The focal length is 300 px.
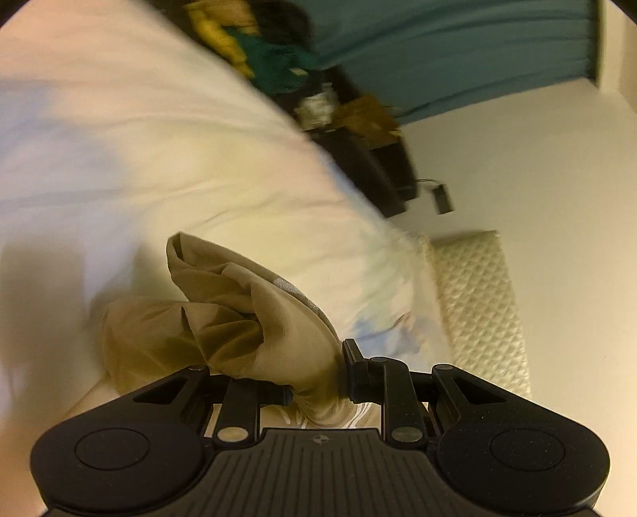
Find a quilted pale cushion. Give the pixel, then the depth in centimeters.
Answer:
(482, 302), 118.5 centimeters

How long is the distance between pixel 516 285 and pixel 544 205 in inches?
18.69

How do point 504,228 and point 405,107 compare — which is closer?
point 504,228

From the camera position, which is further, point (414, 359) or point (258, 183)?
point (414, 359)

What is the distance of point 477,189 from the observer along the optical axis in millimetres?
1410

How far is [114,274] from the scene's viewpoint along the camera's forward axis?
218 millimetres

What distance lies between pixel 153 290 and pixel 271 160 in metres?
0.298

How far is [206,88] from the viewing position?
34.4cm

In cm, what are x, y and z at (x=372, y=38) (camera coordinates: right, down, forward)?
(25.7, -120.5, 110.8)

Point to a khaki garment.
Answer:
(247,318)

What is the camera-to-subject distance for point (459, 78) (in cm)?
132.8

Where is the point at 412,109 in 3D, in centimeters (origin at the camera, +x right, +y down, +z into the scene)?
(58.1, -108.2, 161.0)

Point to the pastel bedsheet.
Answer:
(159, 151)

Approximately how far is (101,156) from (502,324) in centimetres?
140.6

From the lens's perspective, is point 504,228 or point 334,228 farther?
point 504,228

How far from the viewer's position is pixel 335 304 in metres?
0.553

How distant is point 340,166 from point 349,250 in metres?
0.611

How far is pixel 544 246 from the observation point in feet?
3.864

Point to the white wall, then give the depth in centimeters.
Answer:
[557, 179], 116.6 centimeters

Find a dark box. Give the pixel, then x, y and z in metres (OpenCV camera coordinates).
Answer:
(374, 167), at (0.221, -0.460, 1.157)

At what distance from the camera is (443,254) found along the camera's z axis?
4.310 ft

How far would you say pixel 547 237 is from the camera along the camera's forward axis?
1171 mm
